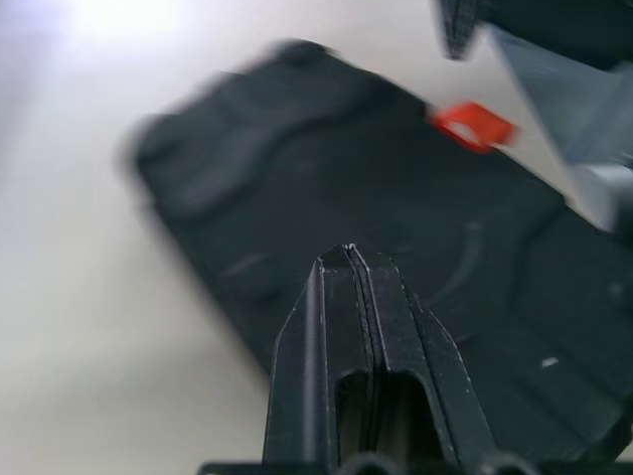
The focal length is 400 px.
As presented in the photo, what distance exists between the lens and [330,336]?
2.44 inches

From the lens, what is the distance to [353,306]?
6.8cm

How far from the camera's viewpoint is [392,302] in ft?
0.23

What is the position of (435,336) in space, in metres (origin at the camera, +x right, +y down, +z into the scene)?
(0.020, 0.017, 0.066)

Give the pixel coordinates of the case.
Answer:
[327,197]

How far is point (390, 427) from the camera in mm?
62

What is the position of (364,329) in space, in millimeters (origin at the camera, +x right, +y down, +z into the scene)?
(8, 15, 64)

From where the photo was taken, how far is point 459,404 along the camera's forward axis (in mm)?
56

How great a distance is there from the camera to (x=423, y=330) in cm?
6.6

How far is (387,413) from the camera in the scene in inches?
2.42

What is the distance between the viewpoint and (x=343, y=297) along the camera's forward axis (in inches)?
2.74

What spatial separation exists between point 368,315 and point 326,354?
0.01m

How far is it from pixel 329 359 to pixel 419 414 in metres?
0.01
